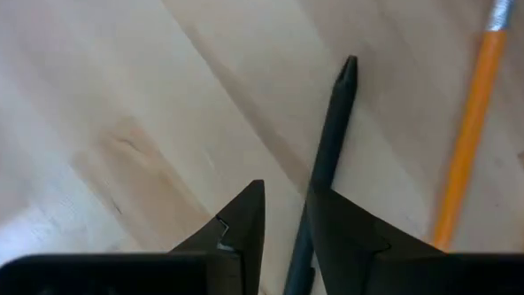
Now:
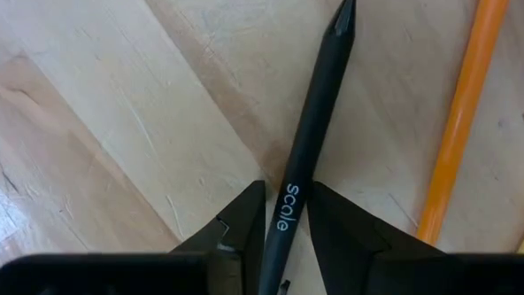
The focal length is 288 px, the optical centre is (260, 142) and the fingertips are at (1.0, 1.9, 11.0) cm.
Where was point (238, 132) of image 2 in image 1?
[284, 169]
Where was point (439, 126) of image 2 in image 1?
[445, 163]
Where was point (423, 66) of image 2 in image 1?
[430, 117]
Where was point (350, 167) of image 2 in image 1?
[370, 193]
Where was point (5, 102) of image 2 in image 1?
[116, 149]
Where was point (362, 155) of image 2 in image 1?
[380, 184]
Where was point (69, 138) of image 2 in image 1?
[160, 175]
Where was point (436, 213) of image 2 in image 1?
[445, 228]
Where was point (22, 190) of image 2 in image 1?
[124, 213]
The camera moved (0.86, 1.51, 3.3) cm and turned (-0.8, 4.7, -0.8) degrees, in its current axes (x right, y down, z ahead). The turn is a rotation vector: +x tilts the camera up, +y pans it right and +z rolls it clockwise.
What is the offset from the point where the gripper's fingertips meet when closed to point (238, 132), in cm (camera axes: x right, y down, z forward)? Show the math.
Match in image 1: (284, 169)
Lens distortion: small
With the camera's turn undone = (284, 169) rotated by (0.8, -4.7, 0.8) degrees = (260, 165)
Disparity in y = 165 - 132 = 33 px
Pixels from centre = 165 - 142 = 23 px
Depth = (focal length * move down - pixels from centre * move ahead) / disparity = (288 * 1.51 - 23 * 3.3) / 33 = (434.88 - 75.9) / 33 = 358.98 / 33 = 10.9 cm
Right of the camera = (x - centre x) * depth / focal length = (238 - 260) * 10.9 / 288 = -0.8 cm
Down from the camera = (y - centre y) * depth / focal length = (132 - 142) * 10.9 / 288 = -0.4 cm
From the fingertips = (right, down, depth) - fingertips = (-0.8, -0.4, 10.9) - (1.0, 1.9, 11.0) = (-1.8, -2.3, -0.1) cm
Would the fingertips close on that exact spot? no
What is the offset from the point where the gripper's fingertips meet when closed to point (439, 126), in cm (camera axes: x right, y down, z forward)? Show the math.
Match in image 1: (445, 163)
Lens distortion: small
With the camera's turn undone = (445, 163) rotated by (0.8, -4.7, 0.8) degrees = (413, 160)
Disparity in y = 160 - 126 = 34 px
Pixels from centre = 160 - 142 = 18 px
Depth = (focal length * move down - pixels from centre * move ahead) / disparity = (288 * 1.51 - 18 * 3.3) / 34 = (434.88 - 59.4) / 34 = 375.48 / 34 = 11.0 cm
Right of the camera = (x - centre x) * depth / focal length = (439 - 260) * 11.0 / 288 = 6.8 cm
Down from the camera = (y - centre y) * depth / focal length = (126 - 142) * 11.0 / 288 = -0.6 cm
From the fingertips = (right, down, depth) - fingertips = (6.8, -0.6, 11.0) - (1.0, 1.9, 11.0) = (5.8, -2.5, 0.0) cm
Would the fingertips close on that exact spot? no
